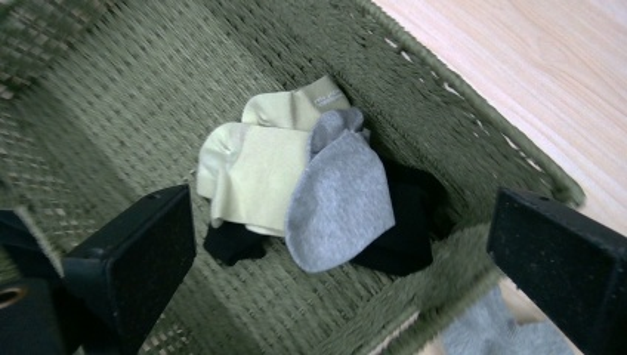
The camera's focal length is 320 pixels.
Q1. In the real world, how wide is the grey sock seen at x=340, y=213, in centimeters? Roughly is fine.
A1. 7 cm

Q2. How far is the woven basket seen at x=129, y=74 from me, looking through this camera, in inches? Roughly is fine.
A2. 12 in

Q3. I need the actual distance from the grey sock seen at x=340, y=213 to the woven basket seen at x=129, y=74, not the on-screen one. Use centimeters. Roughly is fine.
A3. 25 cm

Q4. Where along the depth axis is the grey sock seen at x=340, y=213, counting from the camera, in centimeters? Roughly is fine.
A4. 22 cm

